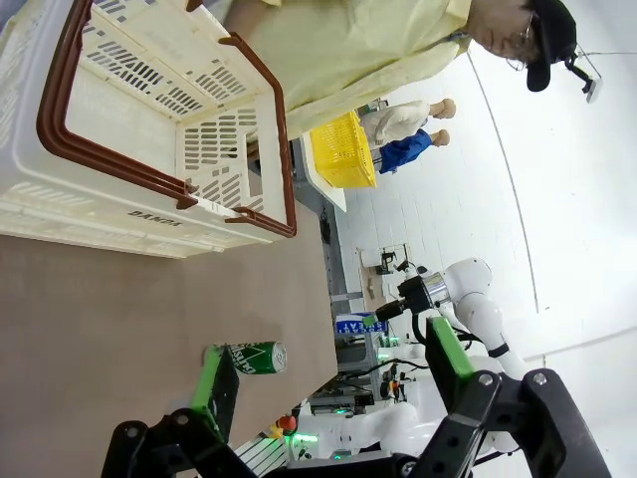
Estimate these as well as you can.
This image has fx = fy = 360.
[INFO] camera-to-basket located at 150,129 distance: 0.518 m.
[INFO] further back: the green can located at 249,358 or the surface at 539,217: The surface at 539,217.
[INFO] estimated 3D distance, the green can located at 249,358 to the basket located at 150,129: 0.399 m.
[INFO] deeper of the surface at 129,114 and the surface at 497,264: The surface at 497,264.
